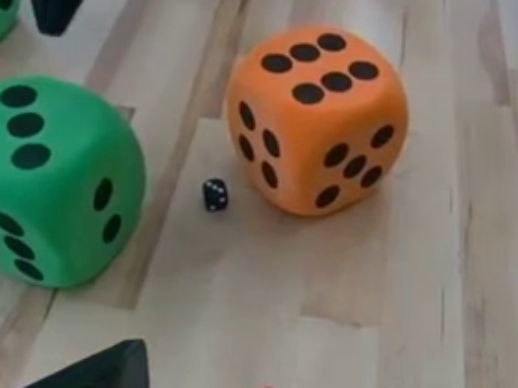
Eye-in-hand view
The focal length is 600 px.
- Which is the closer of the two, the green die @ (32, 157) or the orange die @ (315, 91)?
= green die
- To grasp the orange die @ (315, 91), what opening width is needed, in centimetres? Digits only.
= 10
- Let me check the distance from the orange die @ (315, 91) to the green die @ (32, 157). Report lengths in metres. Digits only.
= 0.14
